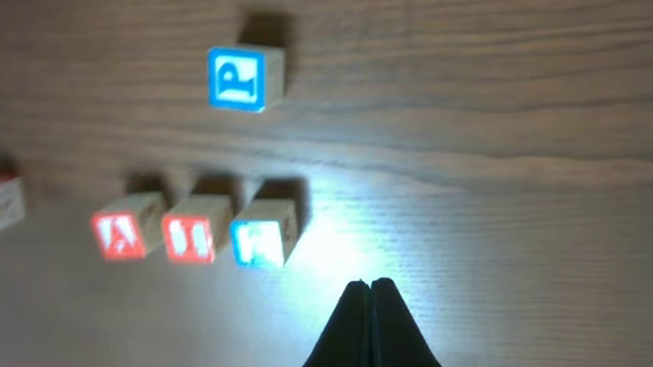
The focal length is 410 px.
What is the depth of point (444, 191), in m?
0.24
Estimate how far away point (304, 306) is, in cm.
28.2
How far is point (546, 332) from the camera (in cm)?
26.0
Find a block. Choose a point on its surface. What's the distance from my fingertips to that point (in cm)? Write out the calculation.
Where the fingertips would meet: at (363, 311), depth ≈ 9.5 cm
Block: at (246, 66), depth ≈ 20.1 cm
Forward = object depth - fingertip depth = 20.1 - 9.5 = 10.6 cm
Right of the fingertips ≈ -5.8 cm
Down from the fingertips ≈ -8.1 cm
Total distance = √(forward² + right² + down²) = √(10.6² + (-5.8)² + (-8.1)²) = 14.5 cm
